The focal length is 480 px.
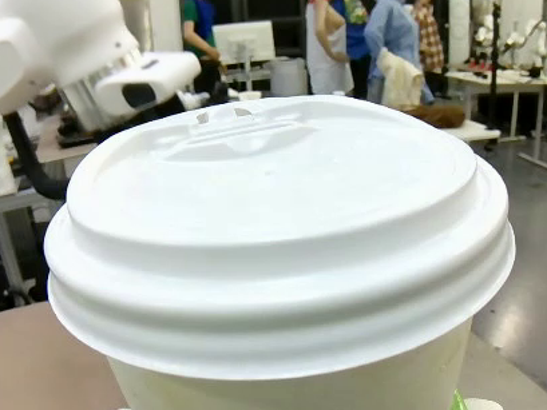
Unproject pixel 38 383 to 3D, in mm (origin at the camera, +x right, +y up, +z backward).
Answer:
(-366, -272, -657)

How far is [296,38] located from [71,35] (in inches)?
247.13

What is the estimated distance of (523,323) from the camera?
2.156m

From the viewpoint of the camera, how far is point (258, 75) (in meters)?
5.356

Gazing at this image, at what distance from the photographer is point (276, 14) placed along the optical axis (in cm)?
614.8

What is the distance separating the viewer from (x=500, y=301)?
2.361 metres

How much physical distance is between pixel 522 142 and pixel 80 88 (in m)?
5.608

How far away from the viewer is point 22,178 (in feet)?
6.795

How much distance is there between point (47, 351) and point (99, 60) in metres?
0.547

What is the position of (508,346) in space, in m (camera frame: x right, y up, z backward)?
(1.098, -0.643, -2.016)

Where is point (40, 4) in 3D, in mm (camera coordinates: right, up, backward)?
(-195, 173, -357)

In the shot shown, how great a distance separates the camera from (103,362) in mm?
707

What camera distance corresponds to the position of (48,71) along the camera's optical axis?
14.96 inches

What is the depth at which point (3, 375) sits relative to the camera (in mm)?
670

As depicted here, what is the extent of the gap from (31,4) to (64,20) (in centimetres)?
3.4

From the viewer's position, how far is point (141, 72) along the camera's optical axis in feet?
1.307

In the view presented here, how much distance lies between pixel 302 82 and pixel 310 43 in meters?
1.308
